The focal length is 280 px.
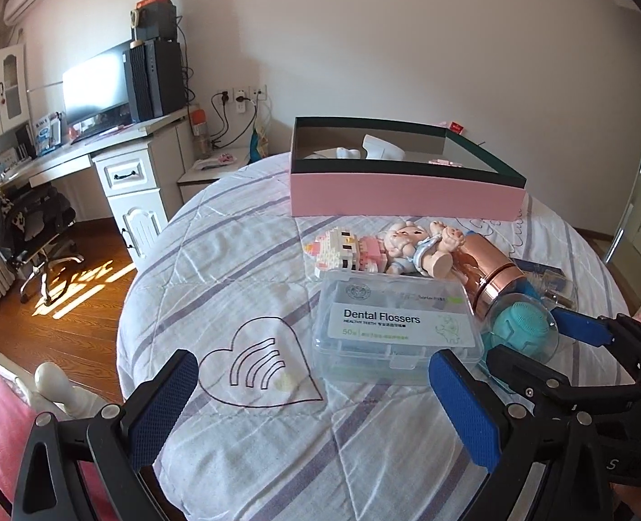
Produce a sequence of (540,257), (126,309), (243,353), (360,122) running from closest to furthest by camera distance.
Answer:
(243,353) < (126,309) < (540,257) < (360,122)

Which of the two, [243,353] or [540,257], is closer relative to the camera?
[243,353]

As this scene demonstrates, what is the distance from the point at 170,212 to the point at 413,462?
120.4cm

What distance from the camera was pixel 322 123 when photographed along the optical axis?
42.8 centimetres

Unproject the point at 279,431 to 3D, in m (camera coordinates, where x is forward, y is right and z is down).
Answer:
(0.114, -0.019, 0.081)

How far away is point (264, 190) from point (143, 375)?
24.0cm

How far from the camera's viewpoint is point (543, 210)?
0.325 meters

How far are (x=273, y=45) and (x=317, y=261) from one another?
1.373 metres

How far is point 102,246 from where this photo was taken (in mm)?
1426

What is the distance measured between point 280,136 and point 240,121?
0.231m

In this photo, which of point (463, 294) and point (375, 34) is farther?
point (375, 34)

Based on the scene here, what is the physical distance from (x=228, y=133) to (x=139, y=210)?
24.35 inches

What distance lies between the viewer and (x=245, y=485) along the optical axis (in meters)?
0.091

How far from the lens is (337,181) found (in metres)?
0.257

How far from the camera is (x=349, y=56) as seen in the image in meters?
1.104

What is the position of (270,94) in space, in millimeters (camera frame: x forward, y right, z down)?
(1213, -244, -841)

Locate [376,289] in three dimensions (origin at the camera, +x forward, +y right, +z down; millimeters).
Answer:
(152, 31, 16)

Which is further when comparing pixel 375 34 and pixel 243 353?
pixel 375 34

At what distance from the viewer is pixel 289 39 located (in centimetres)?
103.7

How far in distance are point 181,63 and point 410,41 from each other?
3.764 feet

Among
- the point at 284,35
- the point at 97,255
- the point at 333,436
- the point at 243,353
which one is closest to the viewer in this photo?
the point at 333,436

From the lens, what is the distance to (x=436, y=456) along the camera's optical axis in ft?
0.331

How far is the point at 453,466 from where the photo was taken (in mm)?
95
